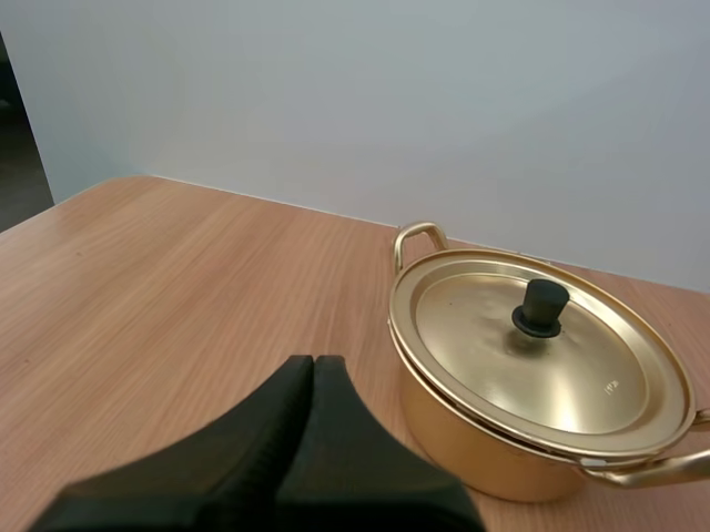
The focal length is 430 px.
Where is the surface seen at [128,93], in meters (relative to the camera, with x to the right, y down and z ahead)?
(-0.257, -0.188, 0.468)

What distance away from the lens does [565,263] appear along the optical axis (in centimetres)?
48.4

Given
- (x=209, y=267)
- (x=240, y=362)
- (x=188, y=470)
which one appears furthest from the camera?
(x=209, y=267)

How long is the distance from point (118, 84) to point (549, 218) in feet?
1.604

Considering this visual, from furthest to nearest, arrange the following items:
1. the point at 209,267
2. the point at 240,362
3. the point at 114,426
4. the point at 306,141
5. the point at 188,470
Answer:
the point at 306,141
the point at 209,267
the point at 240,362
the point at 114,426
the point at 188,470

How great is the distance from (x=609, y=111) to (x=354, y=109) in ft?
0.793

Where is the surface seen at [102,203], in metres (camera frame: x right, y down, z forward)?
(-0.268, -0.064, 0.440)

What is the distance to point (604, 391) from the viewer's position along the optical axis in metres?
0.218

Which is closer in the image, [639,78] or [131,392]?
[131,392]

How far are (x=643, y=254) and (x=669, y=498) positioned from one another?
0.288 m

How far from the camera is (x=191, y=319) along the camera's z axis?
31.7cm

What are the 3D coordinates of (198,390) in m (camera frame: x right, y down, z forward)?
(-0.102, 0.078, 0.266)

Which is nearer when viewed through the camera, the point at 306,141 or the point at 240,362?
the point at 240,362

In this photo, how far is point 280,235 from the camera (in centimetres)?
43.9

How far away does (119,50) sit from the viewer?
443 mm

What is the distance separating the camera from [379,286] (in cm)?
39.0

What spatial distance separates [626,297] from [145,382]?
0.442m

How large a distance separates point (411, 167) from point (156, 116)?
0.943 ft

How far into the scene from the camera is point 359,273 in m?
0.403

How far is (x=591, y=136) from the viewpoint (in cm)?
41.2

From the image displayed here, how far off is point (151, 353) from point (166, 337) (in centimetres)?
1.7

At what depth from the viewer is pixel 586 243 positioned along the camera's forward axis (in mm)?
469

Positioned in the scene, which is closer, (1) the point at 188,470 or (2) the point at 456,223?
(1) the point at 188,470
